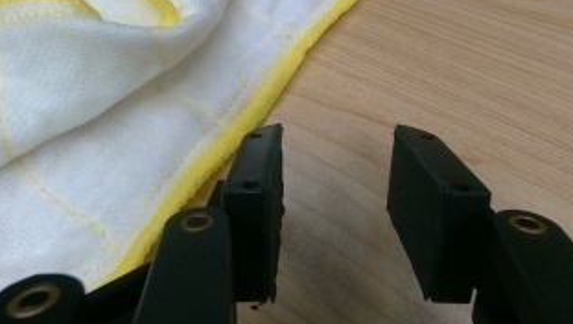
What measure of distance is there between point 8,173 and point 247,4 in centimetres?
10.2

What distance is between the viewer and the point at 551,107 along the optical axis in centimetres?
13.6

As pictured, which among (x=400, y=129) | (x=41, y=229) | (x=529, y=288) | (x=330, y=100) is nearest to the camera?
(x=529, y=288)

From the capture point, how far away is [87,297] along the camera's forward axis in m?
0.064

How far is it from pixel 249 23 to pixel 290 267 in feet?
0.312

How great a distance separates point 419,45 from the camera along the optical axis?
0.149 m

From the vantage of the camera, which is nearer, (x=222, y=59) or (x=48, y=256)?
(x=48, y=256)

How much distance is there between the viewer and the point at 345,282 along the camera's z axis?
10.9cm

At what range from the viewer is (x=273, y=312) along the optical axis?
4.14 inches

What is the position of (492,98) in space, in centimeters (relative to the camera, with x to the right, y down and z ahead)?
(7.3, -2.2, 13.8)

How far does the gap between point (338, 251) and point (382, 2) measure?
10.6 centimetres

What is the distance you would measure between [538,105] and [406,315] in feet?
0.291

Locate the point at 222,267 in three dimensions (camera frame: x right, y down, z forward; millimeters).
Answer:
(-9, 15, 59)

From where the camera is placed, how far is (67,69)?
0.372 feet

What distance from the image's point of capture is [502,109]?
136mm

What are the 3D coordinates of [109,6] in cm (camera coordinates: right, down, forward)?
(-6.6, -5.9, 14.9)

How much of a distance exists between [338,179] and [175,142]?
0.173 ft

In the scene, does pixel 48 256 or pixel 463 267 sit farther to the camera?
pixel 48 256

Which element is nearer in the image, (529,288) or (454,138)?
(529,288)

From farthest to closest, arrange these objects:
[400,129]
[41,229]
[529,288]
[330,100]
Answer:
[330,100]
[41,229]
[400,129]
[529,288]

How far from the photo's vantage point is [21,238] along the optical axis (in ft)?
0.371

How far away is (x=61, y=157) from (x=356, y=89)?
0.323ft

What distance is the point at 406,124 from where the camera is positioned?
0.133m
